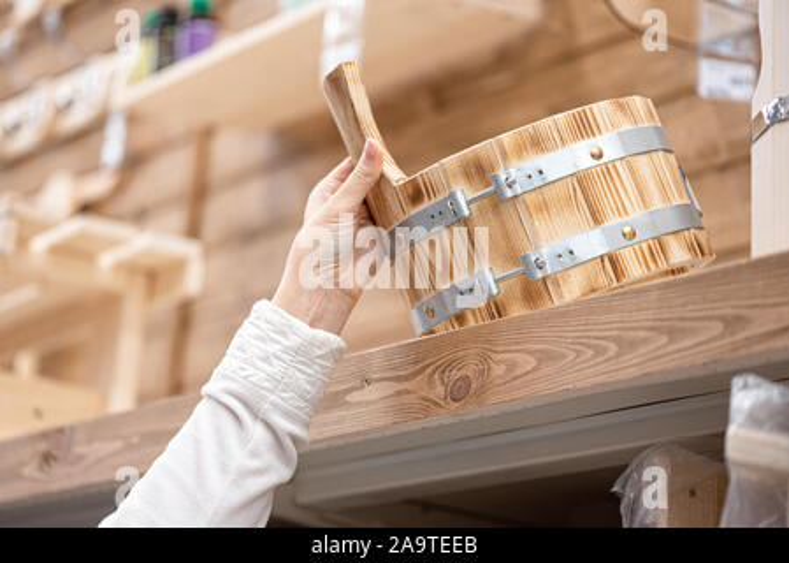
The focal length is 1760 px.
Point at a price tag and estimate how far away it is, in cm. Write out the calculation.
Pixel: (726, 80)
Edge pixels: (700, 74), (754, 85)
Size in the image = sqrt((754 - 700)**2 + (85 - 74)**2) = 55 px
Actual size ~ 6.1 cm
Distance = focal length * actual size / size in the image = 1760 * 6.1 / 55 = 195.2 cm
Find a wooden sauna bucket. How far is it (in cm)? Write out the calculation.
Pixel: (535, 208)
Edge pixels: (369, 201), (700, 215)
Size in the image = sqrt((700 - 369)**2 + (215 - 201)**2) = 331 px
Actual size ~ 27.0 cm
Distance = focal length * actual size / size in the image = 1760 * 27.0 / 331 = 143.6 cm
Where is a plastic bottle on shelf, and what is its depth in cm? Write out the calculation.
Pixel: (146, 48)
Edge pixels: (137, 81), (155, 11)
Size in the image = sqrt((155 - 137)**2 + (81 - 11)**2) = 72 px
Actual size ~ 10.9 cm
Distance = focal length * actual size / size in the image = 1760 * 10.9 / 72 = 266.4 cm
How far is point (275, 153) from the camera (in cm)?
259.7
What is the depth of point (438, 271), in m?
1.483
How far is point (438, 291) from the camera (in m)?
1.494
